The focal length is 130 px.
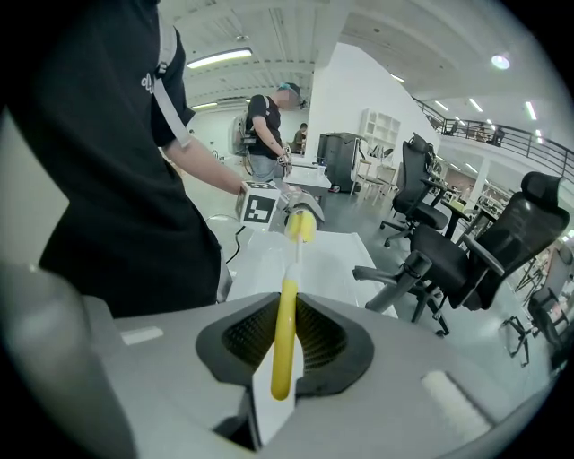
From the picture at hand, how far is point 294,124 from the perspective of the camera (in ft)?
9.967

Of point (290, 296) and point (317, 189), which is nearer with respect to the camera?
point (290, 296)

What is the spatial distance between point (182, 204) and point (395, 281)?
0.411m

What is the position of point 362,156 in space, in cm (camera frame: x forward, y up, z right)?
(201.0, 122.4, 125.3)

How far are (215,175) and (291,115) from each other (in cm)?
385.9

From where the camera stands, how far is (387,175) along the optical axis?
1946 millimetres

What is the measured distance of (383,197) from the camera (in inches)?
96.44

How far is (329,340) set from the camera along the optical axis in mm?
61

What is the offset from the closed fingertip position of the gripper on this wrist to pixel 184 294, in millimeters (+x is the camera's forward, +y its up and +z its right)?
(80, -66, -179)

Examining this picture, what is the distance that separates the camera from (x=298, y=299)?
0.316 feet

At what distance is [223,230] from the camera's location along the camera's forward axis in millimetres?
1487

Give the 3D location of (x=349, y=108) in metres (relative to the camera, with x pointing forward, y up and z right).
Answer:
(2.290, 2.677, 1.325)

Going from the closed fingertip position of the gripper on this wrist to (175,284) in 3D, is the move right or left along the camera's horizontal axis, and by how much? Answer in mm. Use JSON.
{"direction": "left", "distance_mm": 182}

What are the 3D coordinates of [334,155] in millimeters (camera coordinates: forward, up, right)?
(2069, 1216, 758)

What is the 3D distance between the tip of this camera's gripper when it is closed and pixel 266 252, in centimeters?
30.4

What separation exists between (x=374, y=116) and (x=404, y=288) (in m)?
3.813

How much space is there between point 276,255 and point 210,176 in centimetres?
27.8

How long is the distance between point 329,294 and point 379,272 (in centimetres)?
14.9

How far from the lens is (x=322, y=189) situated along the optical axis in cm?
107.6

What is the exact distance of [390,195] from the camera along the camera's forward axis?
8.736 ft

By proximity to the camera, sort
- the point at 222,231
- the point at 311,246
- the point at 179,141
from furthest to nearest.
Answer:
the point at 222,231 > the point at 311,246 > the point at 179,141

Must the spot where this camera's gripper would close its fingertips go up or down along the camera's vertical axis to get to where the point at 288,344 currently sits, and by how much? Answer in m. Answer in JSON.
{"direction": "down", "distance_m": 0.035}

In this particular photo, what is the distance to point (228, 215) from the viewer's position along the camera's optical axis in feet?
5.743

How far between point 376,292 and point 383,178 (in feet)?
8.082

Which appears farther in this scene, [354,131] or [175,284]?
[354,131]

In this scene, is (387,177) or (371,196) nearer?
(387,177)

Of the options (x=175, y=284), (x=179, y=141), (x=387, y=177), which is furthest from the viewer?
(x=387, y=177)
